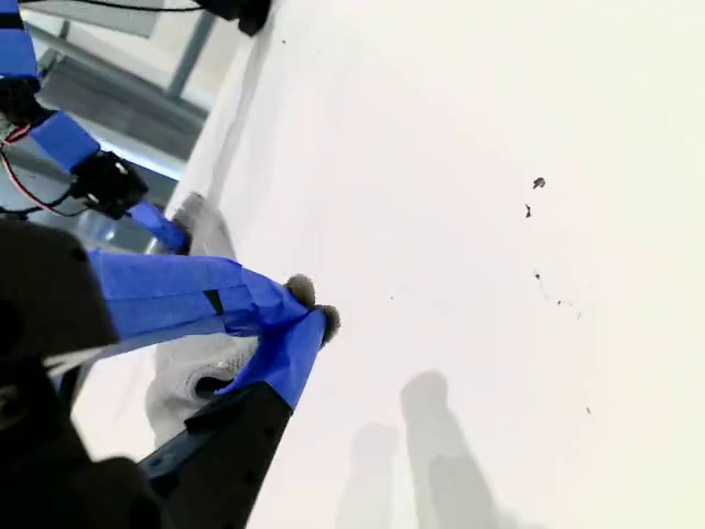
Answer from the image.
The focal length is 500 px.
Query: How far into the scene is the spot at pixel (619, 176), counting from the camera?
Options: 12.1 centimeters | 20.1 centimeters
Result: 12.1 centimeters
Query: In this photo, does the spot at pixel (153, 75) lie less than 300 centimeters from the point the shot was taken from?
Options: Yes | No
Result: Yes
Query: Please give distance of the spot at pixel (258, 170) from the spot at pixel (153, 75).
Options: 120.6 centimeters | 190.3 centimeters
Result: 190.3 centimeters
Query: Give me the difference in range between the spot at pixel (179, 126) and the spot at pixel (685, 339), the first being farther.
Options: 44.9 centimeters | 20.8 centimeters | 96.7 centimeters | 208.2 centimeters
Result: 208.2 centimeters
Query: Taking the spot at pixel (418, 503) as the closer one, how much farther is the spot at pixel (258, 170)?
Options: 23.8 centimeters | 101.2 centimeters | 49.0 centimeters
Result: 23.8 centimeters
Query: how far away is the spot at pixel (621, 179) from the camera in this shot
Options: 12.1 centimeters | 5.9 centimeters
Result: 12.1 centimeters
